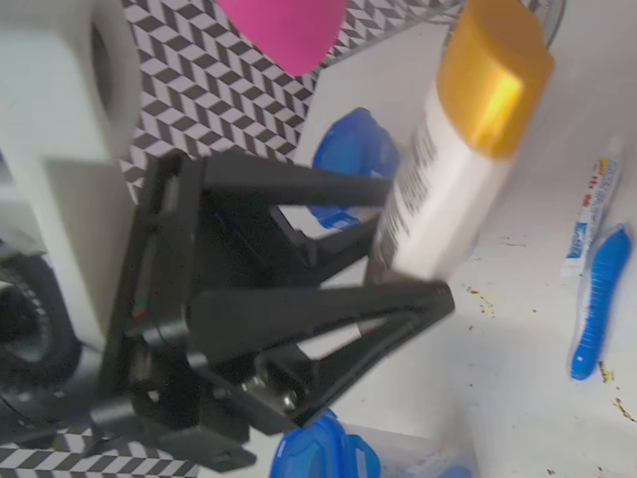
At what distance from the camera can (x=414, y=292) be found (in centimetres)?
14.7

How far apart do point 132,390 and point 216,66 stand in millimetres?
728

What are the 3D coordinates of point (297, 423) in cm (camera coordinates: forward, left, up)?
(17.2, 0.7, -6.6)

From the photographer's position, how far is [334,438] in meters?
0.26

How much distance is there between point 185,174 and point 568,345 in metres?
0.27

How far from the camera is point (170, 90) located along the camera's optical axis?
0.78 meters

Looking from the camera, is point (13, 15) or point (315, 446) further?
point (315, 446)

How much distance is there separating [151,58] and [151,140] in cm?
10.5

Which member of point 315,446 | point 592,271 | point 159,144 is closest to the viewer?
point 315,446

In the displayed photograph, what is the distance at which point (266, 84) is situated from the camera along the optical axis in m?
0.84

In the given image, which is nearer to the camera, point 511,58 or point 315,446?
point 511,58

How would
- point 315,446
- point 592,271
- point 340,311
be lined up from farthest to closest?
point 592,271, point 315,446, point 340,311

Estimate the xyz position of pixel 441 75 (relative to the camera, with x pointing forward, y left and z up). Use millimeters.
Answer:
(113, -31, 36)

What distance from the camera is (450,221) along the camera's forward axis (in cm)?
12.7

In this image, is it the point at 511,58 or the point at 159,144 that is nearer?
the point at 511,58

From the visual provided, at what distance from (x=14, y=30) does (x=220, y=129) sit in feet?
2.38

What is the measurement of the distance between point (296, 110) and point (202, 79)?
156mm

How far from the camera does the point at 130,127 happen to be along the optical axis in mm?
126

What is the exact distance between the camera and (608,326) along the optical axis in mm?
278

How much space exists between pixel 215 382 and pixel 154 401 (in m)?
0.02

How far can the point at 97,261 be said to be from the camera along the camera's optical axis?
145 millimetres

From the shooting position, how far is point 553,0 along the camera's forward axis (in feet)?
1.43

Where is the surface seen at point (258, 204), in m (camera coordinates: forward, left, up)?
(0.177, 0.019, 0.010)
